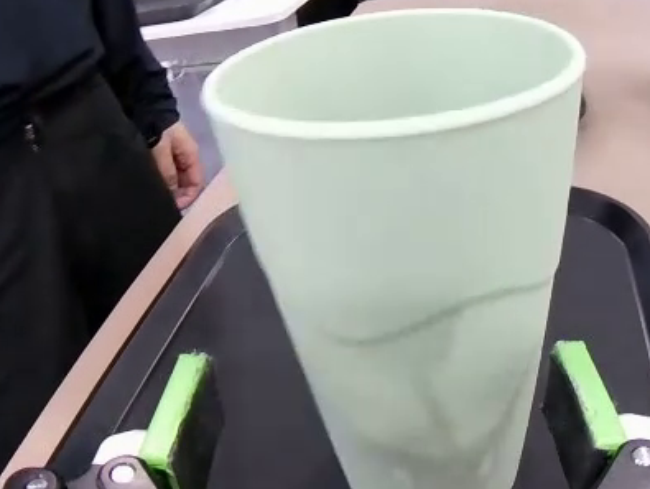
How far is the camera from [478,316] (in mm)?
126

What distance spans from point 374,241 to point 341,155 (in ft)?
0.063

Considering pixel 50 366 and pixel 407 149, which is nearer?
pixel 407 149

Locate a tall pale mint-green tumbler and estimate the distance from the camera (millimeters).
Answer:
(408, 257), 113 millimeters

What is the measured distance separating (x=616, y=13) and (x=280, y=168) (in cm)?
78.4

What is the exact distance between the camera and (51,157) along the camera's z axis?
418mm

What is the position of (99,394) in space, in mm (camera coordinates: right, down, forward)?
(-108, 72, 266)

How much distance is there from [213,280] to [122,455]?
241 millimetres

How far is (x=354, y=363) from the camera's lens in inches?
5.43

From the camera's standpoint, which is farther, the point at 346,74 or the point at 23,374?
the point at 23,374

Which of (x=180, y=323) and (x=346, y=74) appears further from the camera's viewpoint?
(x=180, y=323)

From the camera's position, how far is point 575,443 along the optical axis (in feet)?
0.361

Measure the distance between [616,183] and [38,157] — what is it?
16.14 inches

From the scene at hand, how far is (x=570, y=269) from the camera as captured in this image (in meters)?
0.298

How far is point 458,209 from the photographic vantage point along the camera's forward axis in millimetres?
106

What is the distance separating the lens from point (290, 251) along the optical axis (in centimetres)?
12.2

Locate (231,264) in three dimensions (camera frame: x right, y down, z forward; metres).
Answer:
(-0.056, 0.012, 0.354)

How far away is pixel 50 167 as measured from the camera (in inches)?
16.44
